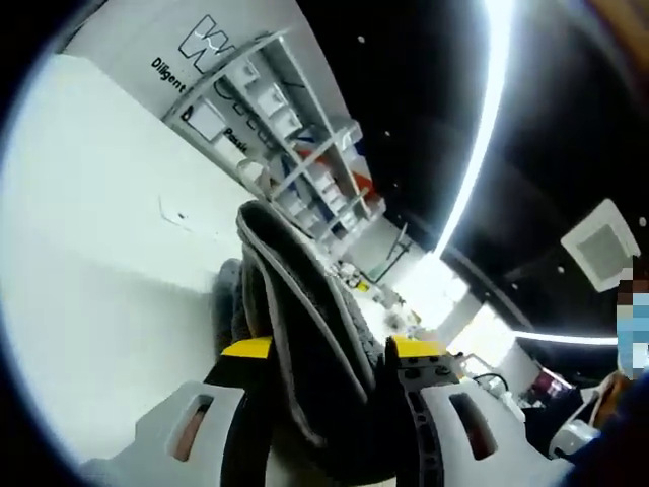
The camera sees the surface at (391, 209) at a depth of 5.7 m.
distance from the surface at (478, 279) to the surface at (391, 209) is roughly 3.1 m
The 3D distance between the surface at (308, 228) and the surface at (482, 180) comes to 2.9 m.
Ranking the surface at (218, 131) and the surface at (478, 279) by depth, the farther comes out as the surface at (478, 279).
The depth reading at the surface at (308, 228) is 3.8 m.
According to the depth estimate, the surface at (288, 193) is 3.1 m from the camera.
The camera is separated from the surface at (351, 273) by 1.2 m.
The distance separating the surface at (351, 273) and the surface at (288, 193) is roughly 2.3 m.
